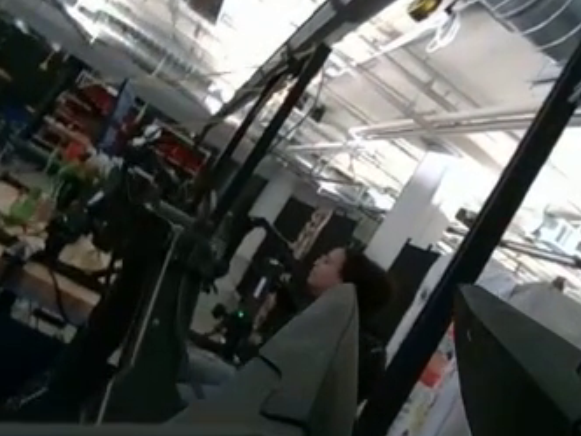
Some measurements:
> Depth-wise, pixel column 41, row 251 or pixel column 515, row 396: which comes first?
pixel column 515, row 396
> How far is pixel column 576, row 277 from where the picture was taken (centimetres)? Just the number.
495
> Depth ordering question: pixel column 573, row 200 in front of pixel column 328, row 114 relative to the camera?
yes
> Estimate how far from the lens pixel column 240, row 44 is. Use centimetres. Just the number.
549
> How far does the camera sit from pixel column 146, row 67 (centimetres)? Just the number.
565
